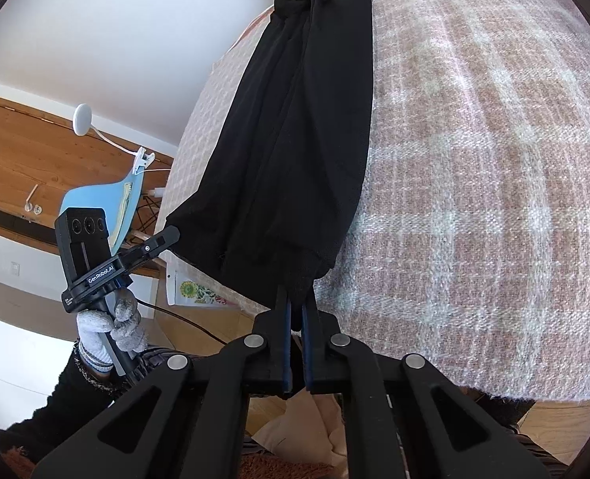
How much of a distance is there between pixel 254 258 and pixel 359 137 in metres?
0.107

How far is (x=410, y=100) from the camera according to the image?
4.63 inches

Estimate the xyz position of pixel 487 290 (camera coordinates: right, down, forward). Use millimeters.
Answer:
(78, 21, 75)

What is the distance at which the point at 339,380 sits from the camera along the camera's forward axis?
0.208ft

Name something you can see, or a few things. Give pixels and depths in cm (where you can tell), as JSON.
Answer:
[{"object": "blue chair", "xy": [104, 203]}, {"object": "white clip lamp", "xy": [82, 118]}, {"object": "black garment", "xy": [289, 139], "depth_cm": 16.8}]

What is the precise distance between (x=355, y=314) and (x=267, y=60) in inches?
11.93

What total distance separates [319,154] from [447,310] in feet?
0.366

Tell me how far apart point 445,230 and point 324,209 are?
66 millimetres

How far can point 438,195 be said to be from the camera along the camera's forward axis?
0.325 ft

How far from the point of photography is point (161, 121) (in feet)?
4.157

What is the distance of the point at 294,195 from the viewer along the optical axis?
0.499 feet

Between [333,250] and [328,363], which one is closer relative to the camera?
[328,363]

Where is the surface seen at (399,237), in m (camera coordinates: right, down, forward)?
(0.050, -0.001, 0.110)

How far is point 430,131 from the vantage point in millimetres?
106

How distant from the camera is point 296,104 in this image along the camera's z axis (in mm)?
169

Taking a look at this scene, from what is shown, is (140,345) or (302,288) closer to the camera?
(302,288)

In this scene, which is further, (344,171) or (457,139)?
(344,171)

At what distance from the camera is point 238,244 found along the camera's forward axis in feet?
0.625
